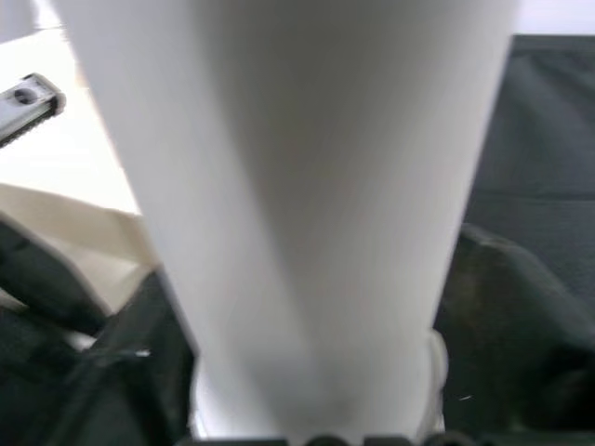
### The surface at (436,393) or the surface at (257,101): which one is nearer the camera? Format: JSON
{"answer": "surface at (257,101)"}

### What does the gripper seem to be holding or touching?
A smooth white tapered object

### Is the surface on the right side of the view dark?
Yes, the surface on the right is dark.

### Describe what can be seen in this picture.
A large, smooth white object that narrows toward the bottom fills the middle of the view. Dark, blurry shapes sit on both sides of its lower part, with a pale surface at the left and a dark surface at the right. A small metallic-looking item with a dark round spot is at the left edge.

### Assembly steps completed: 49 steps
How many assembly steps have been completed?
49 steps

